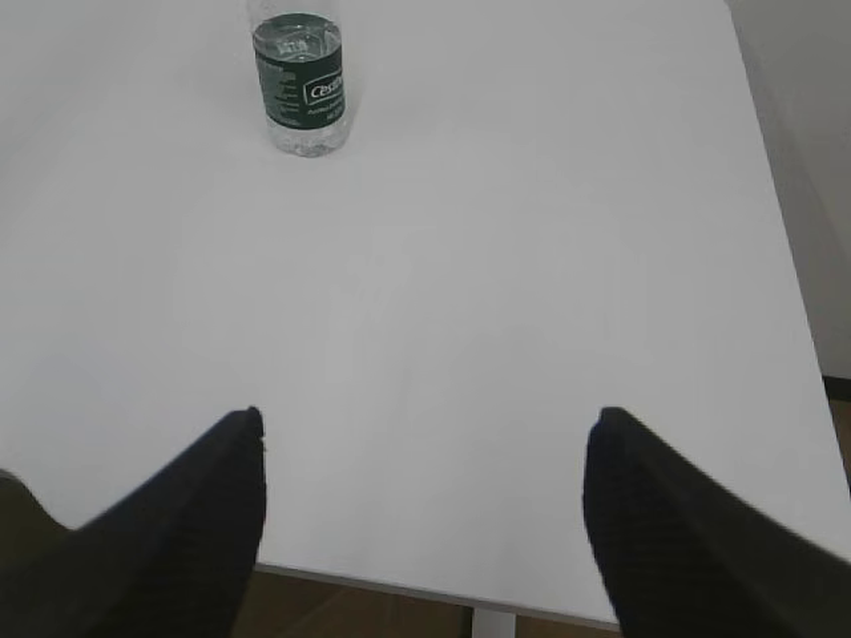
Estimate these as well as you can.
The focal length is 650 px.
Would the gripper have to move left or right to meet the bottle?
left
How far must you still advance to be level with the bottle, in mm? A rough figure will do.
359
